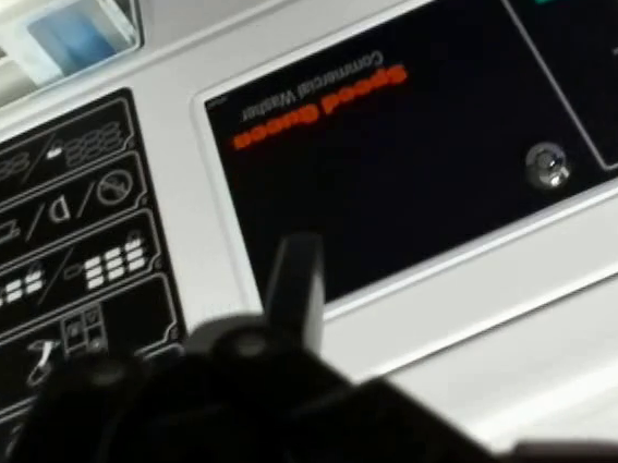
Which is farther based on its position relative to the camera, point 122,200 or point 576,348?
point 122,200

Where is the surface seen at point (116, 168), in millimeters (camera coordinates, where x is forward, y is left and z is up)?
(430, 100, 34)

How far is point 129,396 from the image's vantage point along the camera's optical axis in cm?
10.6

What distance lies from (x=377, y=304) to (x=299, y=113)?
0.375 feet

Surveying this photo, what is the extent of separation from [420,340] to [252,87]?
170 mm

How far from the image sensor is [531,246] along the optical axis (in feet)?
1.081

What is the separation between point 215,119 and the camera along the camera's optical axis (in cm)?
42.0

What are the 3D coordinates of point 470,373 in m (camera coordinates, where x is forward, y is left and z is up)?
(0.316, -0.064, -0.056)

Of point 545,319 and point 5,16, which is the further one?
point 5,16

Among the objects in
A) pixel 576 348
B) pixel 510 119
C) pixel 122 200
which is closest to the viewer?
pixel 576 348

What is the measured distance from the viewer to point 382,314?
34.0 centimetres

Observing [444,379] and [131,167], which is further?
[131,167]

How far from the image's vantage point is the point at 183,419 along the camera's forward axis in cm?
11.5

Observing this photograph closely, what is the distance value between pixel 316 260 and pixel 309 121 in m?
0.264

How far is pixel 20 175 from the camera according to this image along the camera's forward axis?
0.451 metres

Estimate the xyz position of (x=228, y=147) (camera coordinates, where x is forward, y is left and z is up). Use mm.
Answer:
(409, 40, 43)

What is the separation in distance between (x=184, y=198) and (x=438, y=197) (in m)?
0.129

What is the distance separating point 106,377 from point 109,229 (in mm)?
314

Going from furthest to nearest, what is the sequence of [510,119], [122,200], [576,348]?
[122,200]
[510,119]
[576,348]

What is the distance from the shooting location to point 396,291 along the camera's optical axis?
13.47 inches

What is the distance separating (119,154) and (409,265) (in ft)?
0.579

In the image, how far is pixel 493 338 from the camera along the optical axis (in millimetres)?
319

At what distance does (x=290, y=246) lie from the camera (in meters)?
0.152
